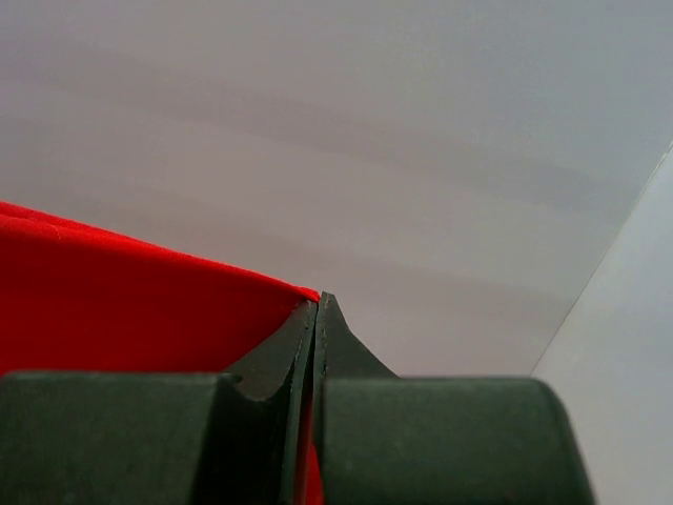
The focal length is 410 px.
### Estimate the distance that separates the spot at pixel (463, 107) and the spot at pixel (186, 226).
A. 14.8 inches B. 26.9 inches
A.

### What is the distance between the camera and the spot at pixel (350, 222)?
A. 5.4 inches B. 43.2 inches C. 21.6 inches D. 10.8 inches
C.

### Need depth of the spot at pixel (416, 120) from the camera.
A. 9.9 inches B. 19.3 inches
B.

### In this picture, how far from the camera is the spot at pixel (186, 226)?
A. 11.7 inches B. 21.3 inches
B.

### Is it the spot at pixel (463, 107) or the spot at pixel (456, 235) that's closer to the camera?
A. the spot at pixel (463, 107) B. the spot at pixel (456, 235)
A.

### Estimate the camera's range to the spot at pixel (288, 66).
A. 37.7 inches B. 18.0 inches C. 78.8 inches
B.

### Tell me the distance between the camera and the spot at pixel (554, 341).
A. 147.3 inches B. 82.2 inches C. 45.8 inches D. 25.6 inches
D.

